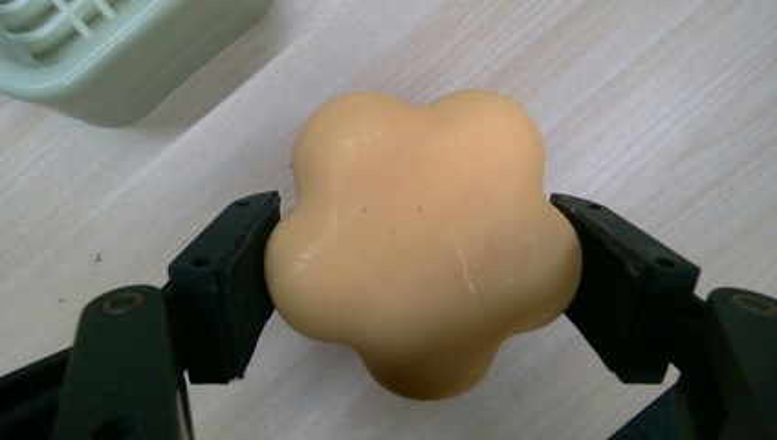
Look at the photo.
Tell me the width of the orange flower-shaped soap seen at (422, 257) in the real world. Give it in metres. A rough figure will do.
Answer: 0.06
What distance separates the orange flower-shaped soap seen at (422, 257) from the camera? Give it in metres. A rough figure will do.
Answer: 0.07
What's the distance from my viewpoint to the pale green slatted soap dish seen at (98, 55)? Give it in metres. A rough figure will do.
Answer: 0.10
How far are the orange flower-shaped soap seen at (422, 257) and the pale green slatted soap dish seen at (98, 55) from each other? Give it in metres. A rough figure will do.
Answer: 0.10
